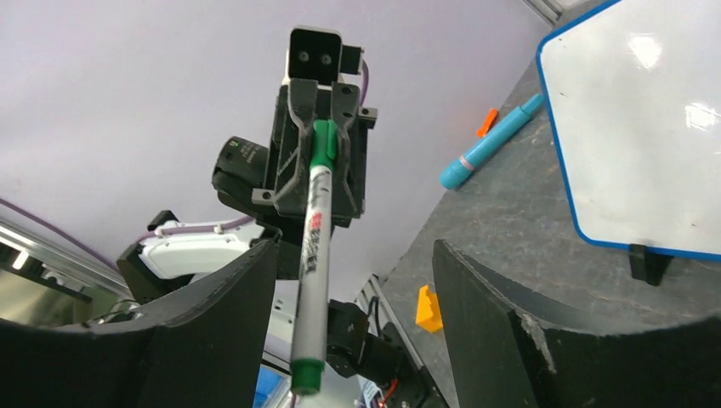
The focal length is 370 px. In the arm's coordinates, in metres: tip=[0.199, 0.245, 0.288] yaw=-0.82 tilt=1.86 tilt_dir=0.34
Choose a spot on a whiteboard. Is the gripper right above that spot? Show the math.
Whiteboard: at (629, 63)
Where the gripper would land: (355, 247)
Error right in the picture: about 0.179 m
Error up in the picture: about 0.174 m
Picture right, in the arm's axes = (cos(yaw), sin(yaw)) = (cos(-0.82), sin(-0.82)) = (0.682, -0.731)
Picture up, in the arm's axes = (-sin(yaw), cos(yaw)) = (0.731, 0.682)
Move = error right * picture right + error up * picture up = 0.179 * (0.682, -0.731) + 0.174 * (0.731, 0.682) = (0.249, -0.012) m
Goal = tip + move = (0.199, 0.245) + (0.249, -0.012) = (0.448, 0.233) m
Distance to move = sqrt(0.249^2 + (-0.012)^2) = 0.249 m
Lined up (within 0.02 m)? 0.249 >= 0.02, so no
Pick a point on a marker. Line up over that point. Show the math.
Marker: at (311, 309)
Where the gripper would land: (355, 247)
Error right in the picture: about -0.010 m
Error up in the picture: about -0.037 m
Picture right, in the arm's axes = (cos(yaw), sin(yaw)) = (cos(-0.82), sin(-0.82)) = (0.682, -0.731)
Picture up, in the arm's axes = (-sin(yaw), cos(yaw)) = (0.731, 0.682)
Move = error right * picture right + error up * picture up = -0.010 * (0.682, -0.731) + (-0.037) * (0.731, 0.682) = (-0.034, -0.018) m
Goal = tip + move = (0.199, 0.245) + (-0.034, -0.018) = (0.165, 0.227) m
Distance to move = sqrt((-0.034)^2 + (-0.018)^2) = 0.038 m
Lined up already (within 0.02 m)? 0.038 >= 0.02, so no
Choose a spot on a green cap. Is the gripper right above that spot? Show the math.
Green cap: at (306, 369)
Where the gripper would land: (355, 247)
Error right in the picture: about -0.015 m
Error up in the picture: about -0.054 m
Picture right, in the arm's axes = (cos(yaw), sin(yaw)) = (cos(-0.82), sin(-0.82)) = (0.682, -0.731)
Picture up, in the arm's axes = (-sin(yaw), cos(yaw)) = (0.731, 0.682)
Move = error right * picture right + error up * picture up = -0.015 * (0.682, -0.731) + (-0.054) * (0.731, 0.682) = (-0.050, -0.026) m
Goal = tip + move = (0.199, 0.245) + (-0.050, -0.026) = (0.149, 0.219) m
Distance to move = sqrt((-0.050)^2 + (-0.026)^2) = 0.056 m
Lined up (within 0.02 m)? 0.056 >= 0.02, so no
